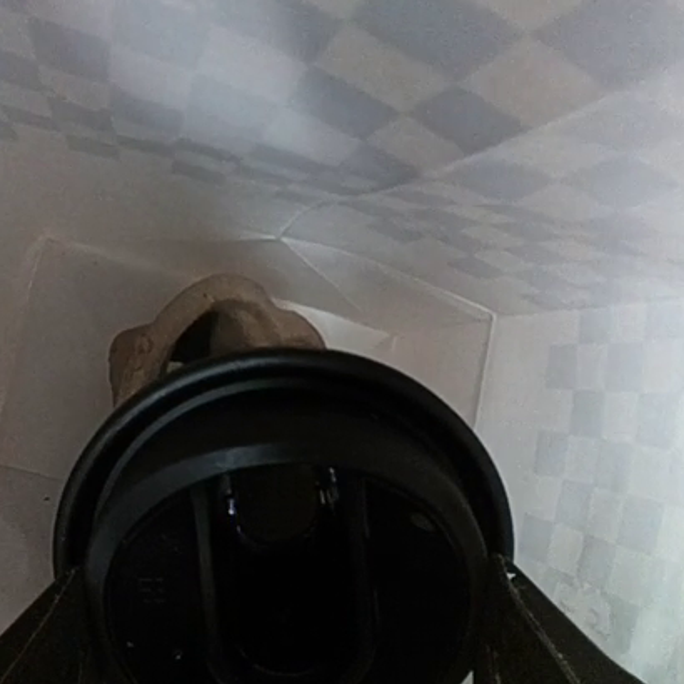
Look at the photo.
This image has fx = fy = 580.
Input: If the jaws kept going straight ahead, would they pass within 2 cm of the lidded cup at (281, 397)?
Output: no
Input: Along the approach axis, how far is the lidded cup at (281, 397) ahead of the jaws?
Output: approximately 14 mm
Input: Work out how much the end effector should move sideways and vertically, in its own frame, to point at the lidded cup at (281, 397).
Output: left by 1 mm, up by 36 mm
